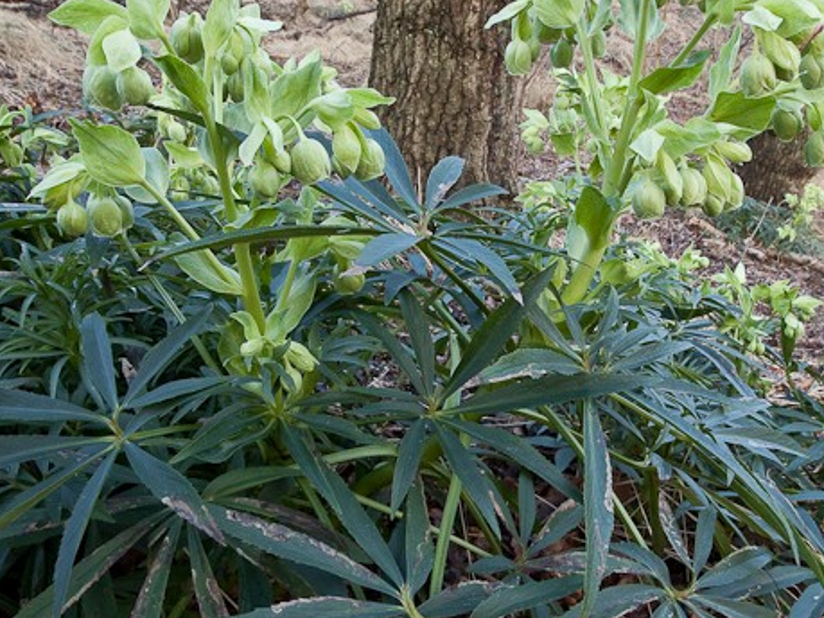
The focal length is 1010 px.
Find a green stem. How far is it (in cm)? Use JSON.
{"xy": [618, 164], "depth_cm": 45.6}
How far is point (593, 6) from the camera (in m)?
0.477
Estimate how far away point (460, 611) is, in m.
0.431
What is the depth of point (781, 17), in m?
0.424
